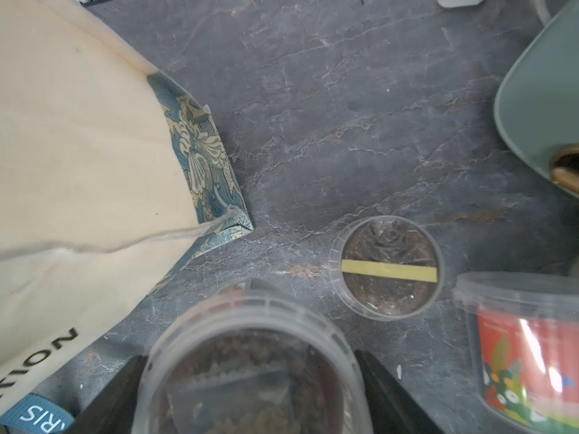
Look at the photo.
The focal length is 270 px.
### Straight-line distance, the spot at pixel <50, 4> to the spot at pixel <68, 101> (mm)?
42 mm

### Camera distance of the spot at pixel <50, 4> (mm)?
106 mm

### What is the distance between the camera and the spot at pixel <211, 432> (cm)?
8 cm

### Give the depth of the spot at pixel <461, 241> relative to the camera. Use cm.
23 cm

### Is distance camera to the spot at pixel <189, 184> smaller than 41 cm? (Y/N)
Y

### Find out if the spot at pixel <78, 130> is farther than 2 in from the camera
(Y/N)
Y

